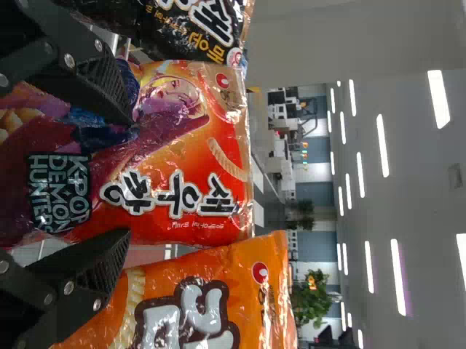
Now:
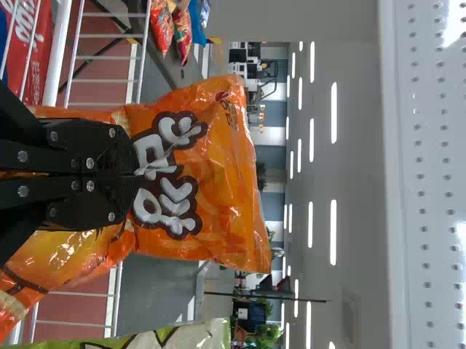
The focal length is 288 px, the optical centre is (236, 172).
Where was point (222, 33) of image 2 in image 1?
[260, 82]
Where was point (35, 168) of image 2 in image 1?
on the gripper
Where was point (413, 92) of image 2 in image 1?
out of view
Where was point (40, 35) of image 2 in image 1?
hidden
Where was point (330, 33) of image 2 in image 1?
[371, 70]
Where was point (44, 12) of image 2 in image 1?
hidden
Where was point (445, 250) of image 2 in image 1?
out of view
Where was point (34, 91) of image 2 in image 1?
hidden
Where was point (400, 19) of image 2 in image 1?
out of view
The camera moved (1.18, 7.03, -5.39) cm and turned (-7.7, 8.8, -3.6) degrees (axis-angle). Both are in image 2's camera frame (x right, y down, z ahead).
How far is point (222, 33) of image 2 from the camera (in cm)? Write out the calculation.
Same point in image 1: (260, 82)
Lens distortion: small
Without the rotation = (260, 82) rotated by (7.7, -8.8, 3.6) degrees = (223, 38)
Shift in y = 38 - 33 = 5 px, too small to triangulate
Depth ≈ 215.2 cm
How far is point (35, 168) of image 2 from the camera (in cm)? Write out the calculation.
Same point in image 1: it moves with the camera, so can't triangulate
Depth ≈ 10.6 cm
